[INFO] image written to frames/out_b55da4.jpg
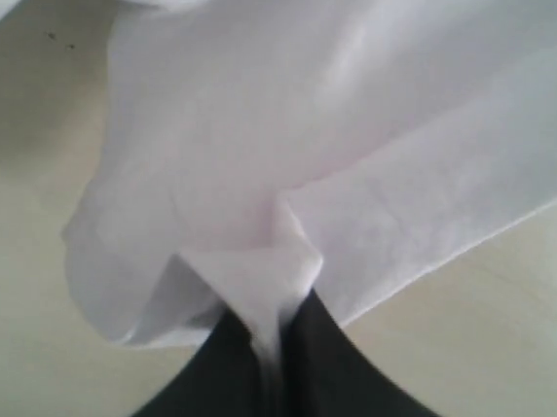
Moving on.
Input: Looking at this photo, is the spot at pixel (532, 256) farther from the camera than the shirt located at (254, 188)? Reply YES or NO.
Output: YES
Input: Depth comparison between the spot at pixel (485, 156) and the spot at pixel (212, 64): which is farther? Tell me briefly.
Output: The spot at pixel (485, 156) is farther.
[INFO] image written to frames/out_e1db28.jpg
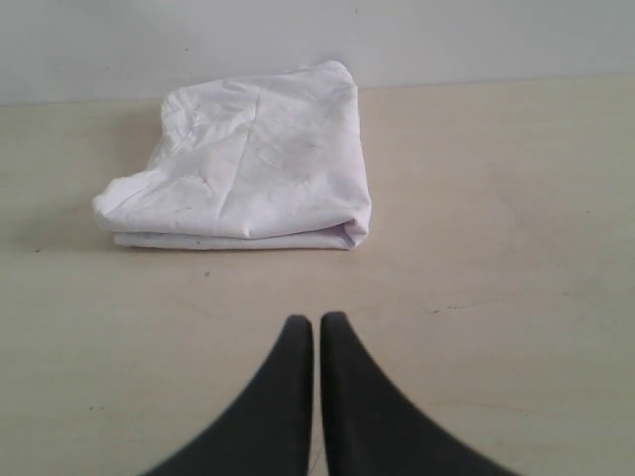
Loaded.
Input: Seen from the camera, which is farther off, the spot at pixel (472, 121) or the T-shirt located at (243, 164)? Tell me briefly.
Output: The spot at pixel (472, 121) is further.
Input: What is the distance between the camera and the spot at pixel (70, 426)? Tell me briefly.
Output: 298 mm or so.
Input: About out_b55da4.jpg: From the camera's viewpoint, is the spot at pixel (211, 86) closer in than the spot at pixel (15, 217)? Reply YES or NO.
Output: YES
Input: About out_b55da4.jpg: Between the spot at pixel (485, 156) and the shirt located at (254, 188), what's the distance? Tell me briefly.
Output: 86 mm
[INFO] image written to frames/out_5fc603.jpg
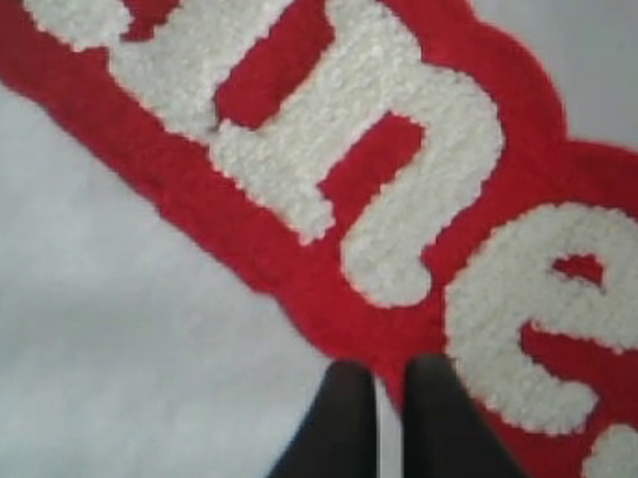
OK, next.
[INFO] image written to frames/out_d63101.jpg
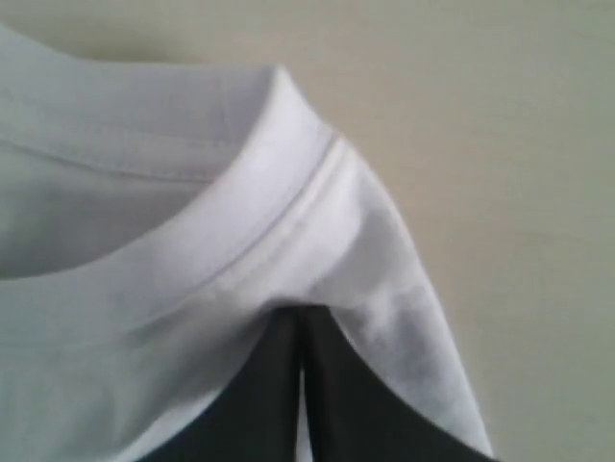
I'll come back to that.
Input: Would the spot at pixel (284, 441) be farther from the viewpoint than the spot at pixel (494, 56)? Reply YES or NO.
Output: NO
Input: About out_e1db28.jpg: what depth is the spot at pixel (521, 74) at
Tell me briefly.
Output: Its depth is about 615 mm.
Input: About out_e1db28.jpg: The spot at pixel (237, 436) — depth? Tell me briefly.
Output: Depth: 68 mm.
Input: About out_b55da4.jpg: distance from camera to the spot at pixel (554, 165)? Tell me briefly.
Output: The spot at pixel (554, 165) sits about 181 mm away.
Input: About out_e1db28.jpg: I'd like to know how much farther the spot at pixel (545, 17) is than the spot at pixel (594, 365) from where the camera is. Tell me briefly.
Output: Around 271 mm deeper.
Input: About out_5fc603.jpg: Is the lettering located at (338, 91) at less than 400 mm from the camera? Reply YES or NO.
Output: YES
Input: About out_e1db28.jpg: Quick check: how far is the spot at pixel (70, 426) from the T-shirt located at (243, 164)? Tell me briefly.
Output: About 260 mm apart.
